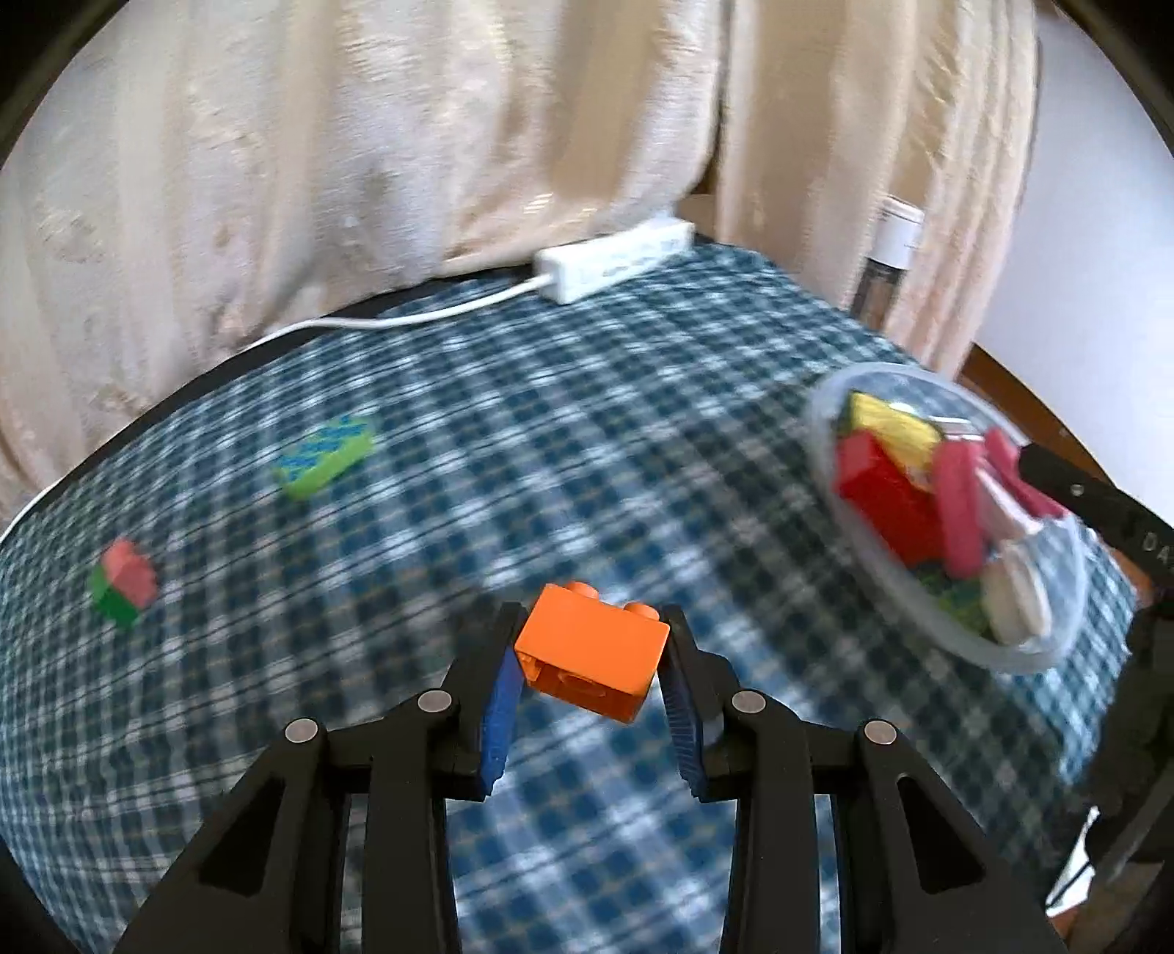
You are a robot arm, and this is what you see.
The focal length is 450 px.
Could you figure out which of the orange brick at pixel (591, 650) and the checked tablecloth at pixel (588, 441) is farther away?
The checked tablecloth.
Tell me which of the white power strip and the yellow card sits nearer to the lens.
The yellow card.
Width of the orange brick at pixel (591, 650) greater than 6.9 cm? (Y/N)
N.
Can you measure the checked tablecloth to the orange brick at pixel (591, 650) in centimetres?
16.5 cm.
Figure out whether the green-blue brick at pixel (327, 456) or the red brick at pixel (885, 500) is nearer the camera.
The red brick.
